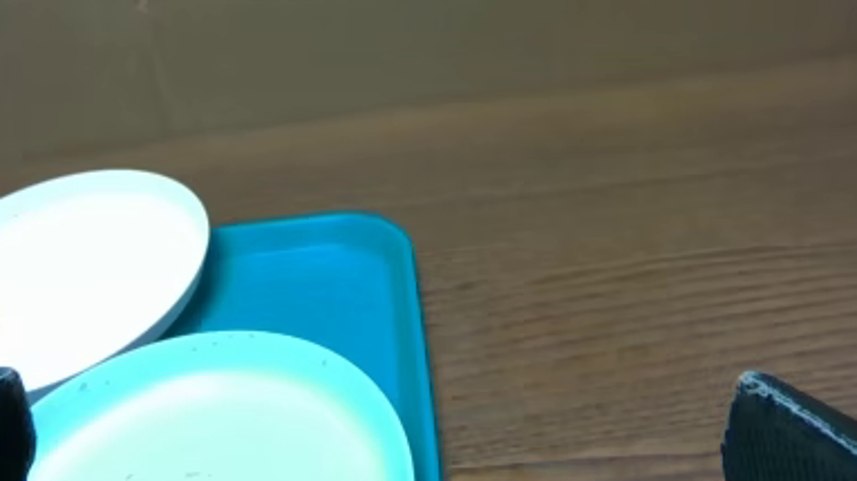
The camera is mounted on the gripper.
[request] Which border of the image, right or left, is farther from the white plate near (39, 278)?
A. right B. left
[reply] A
[request] Drag the mint plate near (213, 439) horizontally toward the nearest side edge of the frame. Which of its sides is at the back, left or right?
A. left B. right
[reply] B
